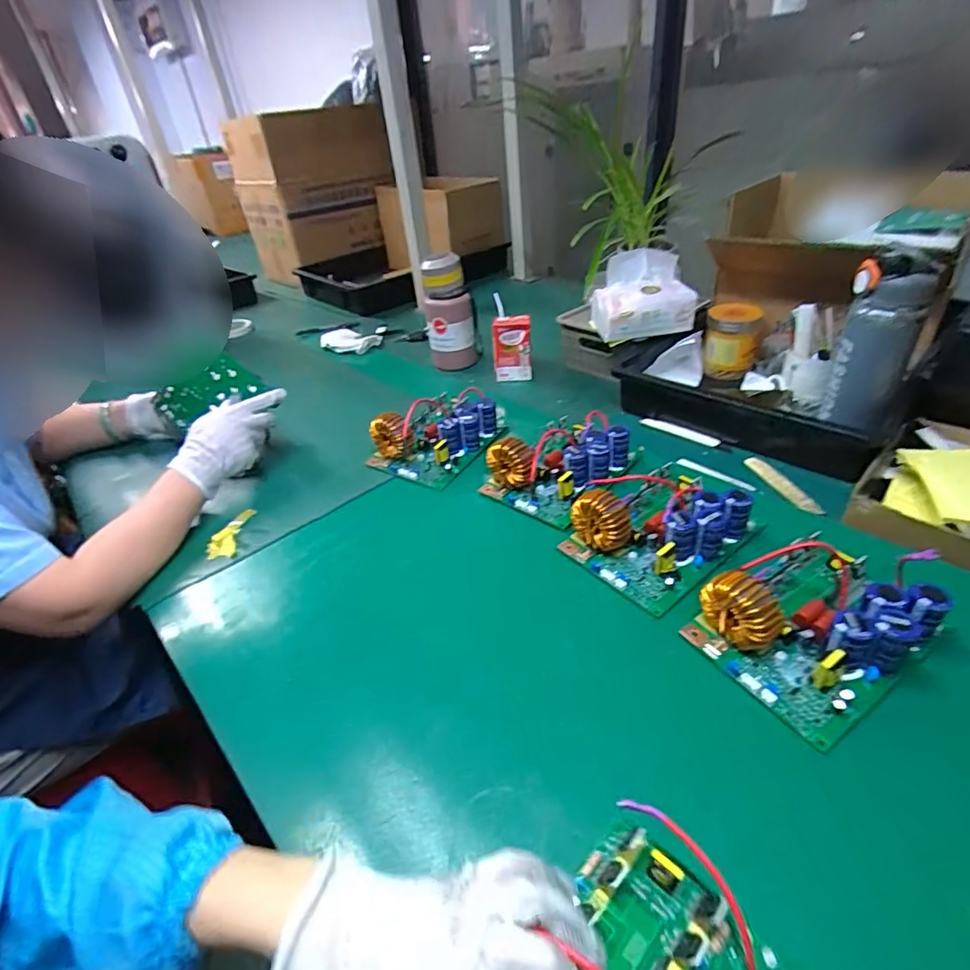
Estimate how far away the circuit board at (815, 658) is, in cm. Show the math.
Edges: (934, 550), (786, 725)
True size: about 20.2 cm
Size in pixels = sqrt((934 - 786)^2 + (725 - 550)^2) = 229 px
Focal length: about 530 px
Depth = focal length * true size / size in pixels = 530 * 20.2 / 229 = 46.8 cm
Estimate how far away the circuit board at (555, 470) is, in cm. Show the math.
Edges: (485, 462), (631, 462)
True size: about 19.4 cm
Size in pixels = 631 - 485 = 146 px
Depth = focal length * true size / size in pixels = 530 * 19.4 / 146 = 70.4 cm
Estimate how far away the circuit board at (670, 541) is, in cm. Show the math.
Edges: (590, 482), (715, 571)
True size: about 17.0 cm
Size in pixels = sqrt((715 - 590)^2 + (571 - 482)^2) = 153 px
Depth = focal length * true size / size in pixels = 530 * 17.0 / 153 = 58.9 cm
